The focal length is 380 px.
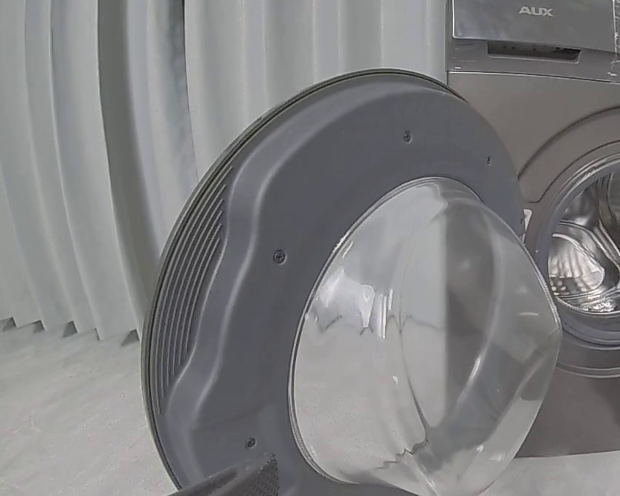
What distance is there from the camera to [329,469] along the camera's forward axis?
27.6 cm

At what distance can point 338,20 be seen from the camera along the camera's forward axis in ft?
3.011

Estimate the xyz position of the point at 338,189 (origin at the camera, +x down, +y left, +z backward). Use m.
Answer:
(-0.037, -0.017, -0.242)

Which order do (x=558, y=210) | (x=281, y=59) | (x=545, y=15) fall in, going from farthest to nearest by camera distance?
(x=281, y=59) → (x=558, y=210) → (x=545, y=15)

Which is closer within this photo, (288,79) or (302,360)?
(302,360)

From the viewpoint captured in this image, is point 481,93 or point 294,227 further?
point 481,93

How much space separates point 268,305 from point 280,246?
35 mm

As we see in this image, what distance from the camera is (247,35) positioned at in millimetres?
985

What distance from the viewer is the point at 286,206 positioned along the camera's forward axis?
0.223 m

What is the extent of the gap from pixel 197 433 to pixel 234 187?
143 mm

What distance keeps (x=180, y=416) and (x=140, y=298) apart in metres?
1.105

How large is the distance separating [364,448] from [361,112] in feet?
0.733

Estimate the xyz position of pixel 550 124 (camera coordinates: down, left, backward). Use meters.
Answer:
(-0.168, -0.298, -0.415)

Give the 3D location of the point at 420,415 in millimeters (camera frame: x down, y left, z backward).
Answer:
(110, -66, -229)

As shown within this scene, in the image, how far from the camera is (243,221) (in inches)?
8.63

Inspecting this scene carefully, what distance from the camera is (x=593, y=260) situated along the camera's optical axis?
2.321 ft

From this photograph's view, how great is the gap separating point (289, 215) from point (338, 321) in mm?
75

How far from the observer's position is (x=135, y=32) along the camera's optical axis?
1.007 meters

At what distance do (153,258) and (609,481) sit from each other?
54.15 inches

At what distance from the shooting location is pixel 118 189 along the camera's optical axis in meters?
1.095

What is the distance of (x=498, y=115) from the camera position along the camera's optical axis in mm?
435

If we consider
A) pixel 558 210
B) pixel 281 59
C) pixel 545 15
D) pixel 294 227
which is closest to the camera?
pixel 294 227

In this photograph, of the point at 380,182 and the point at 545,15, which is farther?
the point at 545,15
